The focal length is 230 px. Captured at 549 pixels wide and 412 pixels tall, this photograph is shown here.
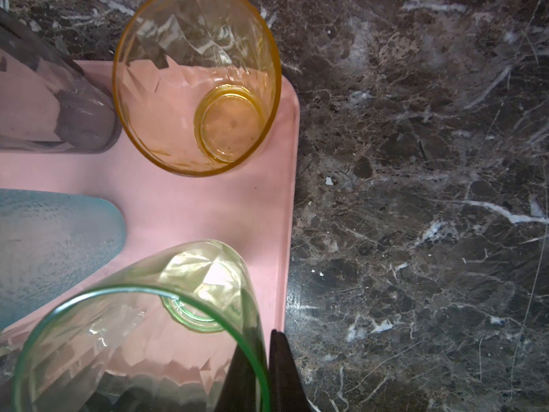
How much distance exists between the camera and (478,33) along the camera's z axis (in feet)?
0.645

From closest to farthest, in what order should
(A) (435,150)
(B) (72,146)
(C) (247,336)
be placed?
(C) (247,336), (B) (72,146), (A) (435,150)

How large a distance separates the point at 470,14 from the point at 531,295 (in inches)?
8.76

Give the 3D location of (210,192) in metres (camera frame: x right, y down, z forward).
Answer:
(-0.058, -0.011, 0.206)

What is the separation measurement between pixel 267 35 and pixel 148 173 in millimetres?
155

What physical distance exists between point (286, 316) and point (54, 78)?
0.238 meters

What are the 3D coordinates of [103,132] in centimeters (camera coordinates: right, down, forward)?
(-14.1, -5.7, 18.3)

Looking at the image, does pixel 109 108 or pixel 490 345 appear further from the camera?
pixel 490 345

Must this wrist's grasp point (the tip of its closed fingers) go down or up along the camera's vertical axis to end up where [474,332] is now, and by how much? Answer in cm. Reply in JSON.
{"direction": "down", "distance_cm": 5.2}

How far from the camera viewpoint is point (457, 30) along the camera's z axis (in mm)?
196

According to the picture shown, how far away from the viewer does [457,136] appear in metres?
0.203

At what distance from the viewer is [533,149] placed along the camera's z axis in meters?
0.203

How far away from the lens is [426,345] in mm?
218

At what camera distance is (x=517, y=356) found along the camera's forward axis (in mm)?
217

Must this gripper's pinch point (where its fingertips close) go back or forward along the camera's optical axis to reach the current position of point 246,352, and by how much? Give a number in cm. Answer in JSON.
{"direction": "back", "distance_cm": 1.8}

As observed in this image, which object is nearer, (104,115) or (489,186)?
(104,115)

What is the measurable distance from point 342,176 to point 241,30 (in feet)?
0.423

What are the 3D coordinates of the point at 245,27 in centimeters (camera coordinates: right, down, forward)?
(-1.5, -8.5, 12.1)

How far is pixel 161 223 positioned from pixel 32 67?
127mm

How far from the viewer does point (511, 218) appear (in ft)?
0.681

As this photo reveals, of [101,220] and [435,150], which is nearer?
[101,220]

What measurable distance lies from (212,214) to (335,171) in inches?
4.50

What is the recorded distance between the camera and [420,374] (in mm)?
221

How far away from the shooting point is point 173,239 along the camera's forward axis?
0.690 feet

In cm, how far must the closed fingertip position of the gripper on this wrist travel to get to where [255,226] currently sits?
12.1

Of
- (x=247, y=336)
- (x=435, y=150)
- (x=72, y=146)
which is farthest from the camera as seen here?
(x=435, y=150)

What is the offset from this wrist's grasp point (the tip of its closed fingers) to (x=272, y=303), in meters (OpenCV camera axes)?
(0.005, 0.031, 0.120)
